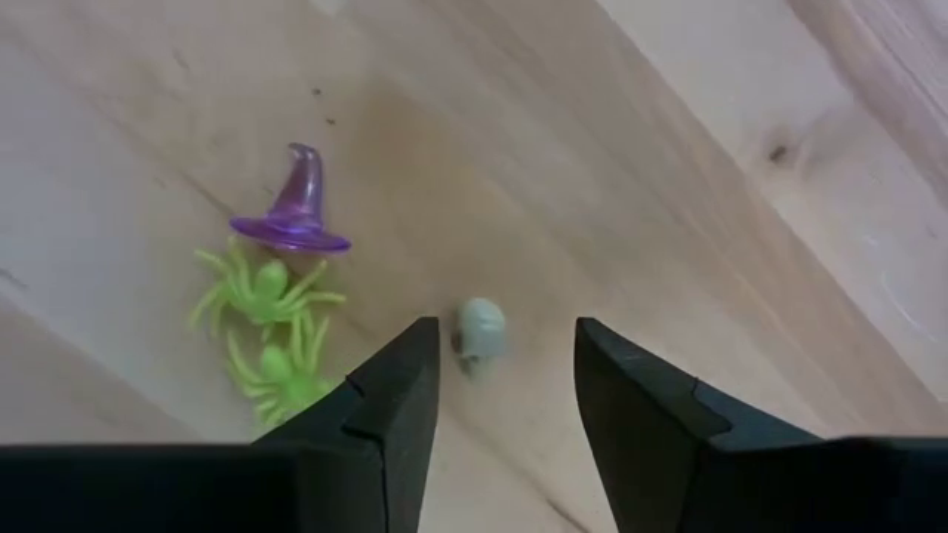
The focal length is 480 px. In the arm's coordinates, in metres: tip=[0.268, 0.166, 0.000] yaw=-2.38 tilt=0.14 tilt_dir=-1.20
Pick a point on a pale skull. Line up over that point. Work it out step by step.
Pale skull: at (480, 332)
Where the gripper would land: (514, 333)
Gap right in the picture: about -0.008 m
Gap up in the picture: about 0.001 m
Picture right, in the arm's axes = (cos(yaw), sin(yaw)) = (cos(-2.38), sin(-2.38)) = (-0.724, -0.690)
Picture up, in the arm's axes = (-sin(yaw), cos(yaw)) = (0.690, -0.724)
Move = gap right * picture right + gap up * picture up = -0.008 * (-0.724, -0.690) + 0.001 * (0.690, -0.724) = (0.006, 0.005) m
Target = tip + move = (0.268, 0.166) + (0.006, 0.005) = (0.274, 0.171) m
Distance to move = sqrt(0.006^2 + 0.005^2) = 0.008 m
Lined up before the move (within 0.02 m)? 0.008 < 0.02, so yes
